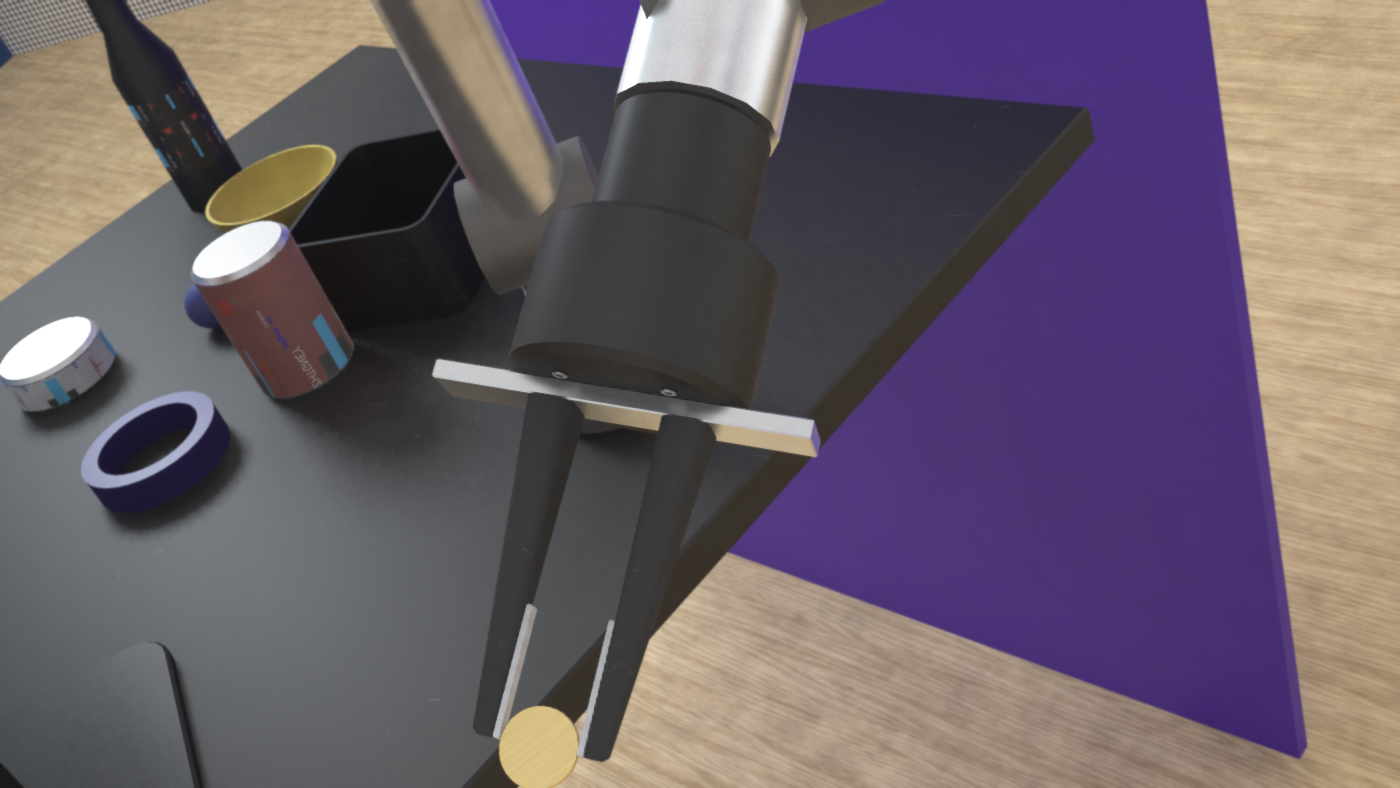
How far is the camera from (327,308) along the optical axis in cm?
109.8

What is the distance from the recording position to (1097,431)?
1.51 meters

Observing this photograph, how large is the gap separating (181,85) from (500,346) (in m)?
0.50

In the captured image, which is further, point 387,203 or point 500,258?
point 387,203

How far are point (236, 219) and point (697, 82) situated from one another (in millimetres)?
967

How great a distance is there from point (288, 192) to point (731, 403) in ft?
3.32

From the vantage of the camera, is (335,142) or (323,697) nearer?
(323,697)

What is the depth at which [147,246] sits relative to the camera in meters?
1.40

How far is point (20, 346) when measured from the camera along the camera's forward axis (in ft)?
4.06

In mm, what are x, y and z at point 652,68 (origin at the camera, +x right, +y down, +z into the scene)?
(-15, -101, 477)

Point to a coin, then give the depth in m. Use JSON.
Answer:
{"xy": [539, 747], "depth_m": 0.438}

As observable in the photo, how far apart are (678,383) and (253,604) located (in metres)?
0.57

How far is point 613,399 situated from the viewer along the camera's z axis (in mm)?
460

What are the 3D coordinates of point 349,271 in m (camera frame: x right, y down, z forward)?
(-0.255, -0.089, 1.117)

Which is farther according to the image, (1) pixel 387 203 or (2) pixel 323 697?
(1) pixel 387 203

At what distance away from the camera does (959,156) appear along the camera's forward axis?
107.0 centimetres

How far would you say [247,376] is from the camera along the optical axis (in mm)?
1153

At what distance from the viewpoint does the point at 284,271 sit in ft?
3.47

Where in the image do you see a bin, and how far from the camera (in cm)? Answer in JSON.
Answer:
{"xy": [394, 260], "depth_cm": 110.0}
